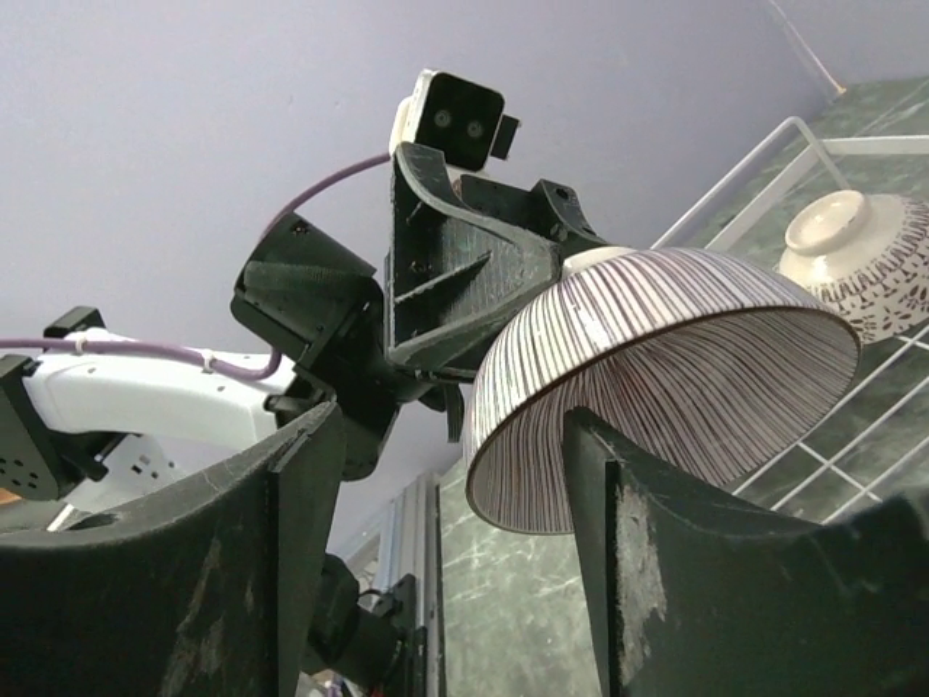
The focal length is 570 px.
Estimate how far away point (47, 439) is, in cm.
38.9
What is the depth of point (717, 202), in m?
0.717
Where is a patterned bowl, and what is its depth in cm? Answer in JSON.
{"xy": [707, 356], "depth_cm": 19.3}
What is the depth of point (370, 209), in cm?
69.4
